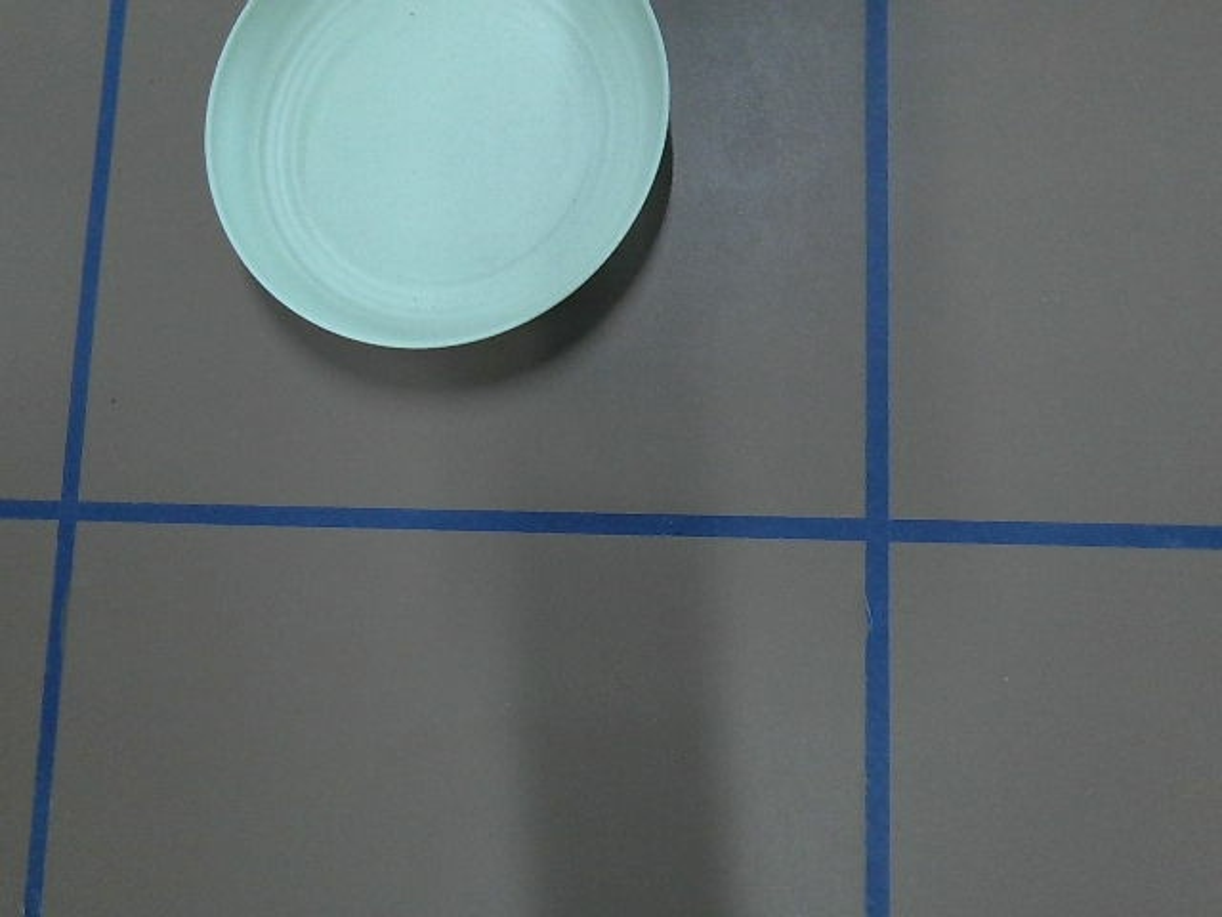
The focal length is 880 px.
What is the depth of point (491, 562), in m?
0.424
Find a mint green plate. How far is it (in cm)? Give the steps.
Pixel: (430, 167)
Opposite edges: (209, 173), (655, 173)
Size in the image = 655 - 209 = 446 px
Real size ~ 22.1 cm
Distance from the camera = focal length * real size / size in the image = 880 * 22.1 / 446 = 43.6 cm
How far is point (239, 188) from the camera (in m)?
0.438
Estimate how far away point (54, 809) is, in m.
0.446
